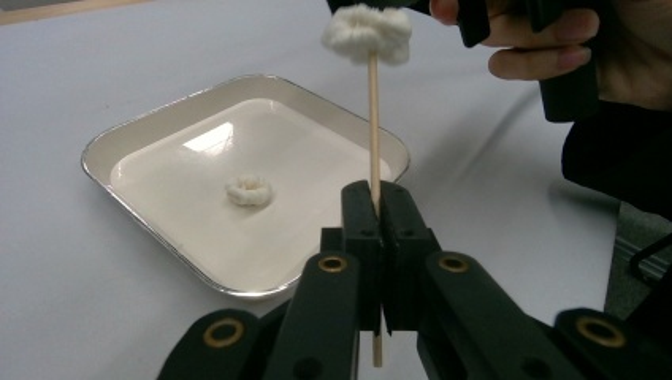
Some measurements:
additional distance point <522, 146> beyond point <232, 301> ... 12.2 cm
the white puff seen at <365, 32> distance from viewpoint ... 8.8 cm
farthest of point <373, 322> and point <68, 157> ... Point <68, 157>
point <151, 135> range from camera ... 21.9 cm
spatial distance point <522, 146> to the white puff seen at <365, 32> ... 23.8 cm
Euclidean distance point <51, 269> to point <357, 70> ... 28.4 cm
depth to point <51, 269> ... 15.6 cm
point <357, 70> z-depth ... 34.0 cm
